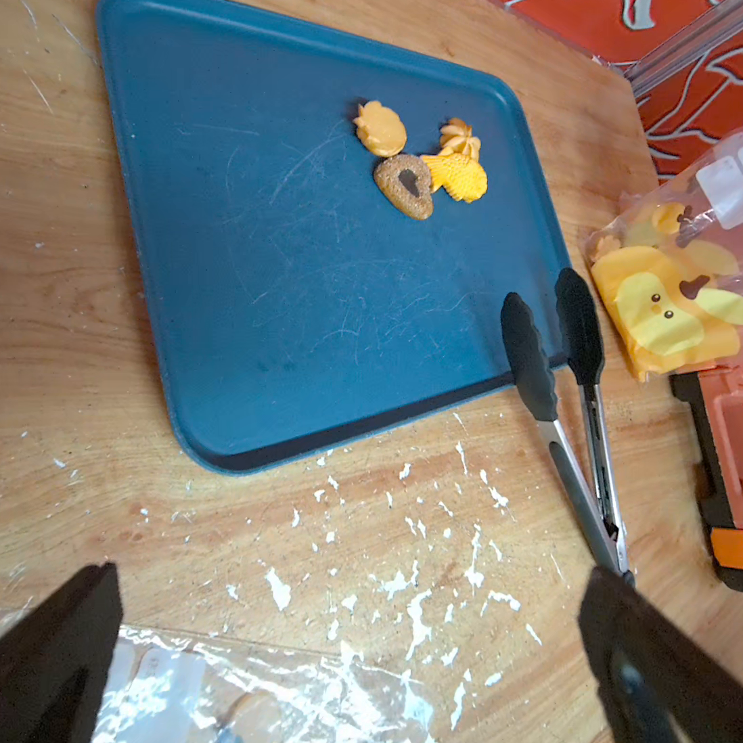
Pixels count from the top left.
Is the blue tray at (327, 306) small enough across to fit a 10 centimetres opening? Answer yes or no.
No.

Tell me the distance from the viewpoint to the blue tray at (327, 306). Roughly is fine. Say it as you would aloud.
Twenty-nine centimetres.

